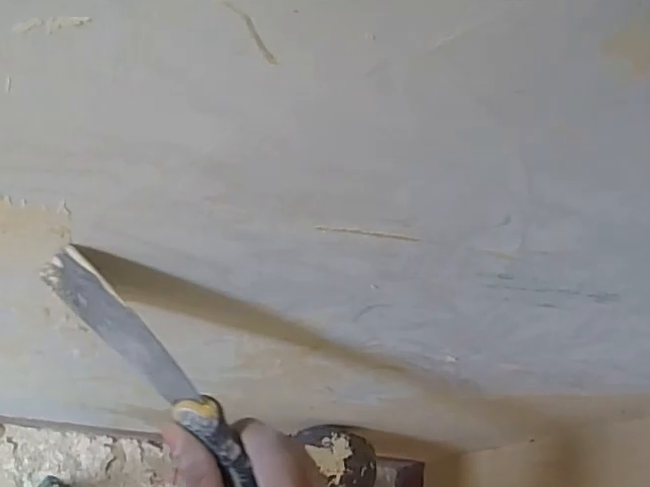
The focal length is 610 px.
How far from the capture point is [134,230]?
0.734 ft

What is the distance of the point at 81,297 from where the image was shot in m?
0.251

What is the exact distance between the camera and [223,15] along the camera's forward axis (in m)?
0.128

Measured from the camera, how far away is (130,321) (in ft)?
0.812

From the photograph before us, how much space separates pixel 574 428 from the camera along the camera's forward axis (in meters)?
0.630
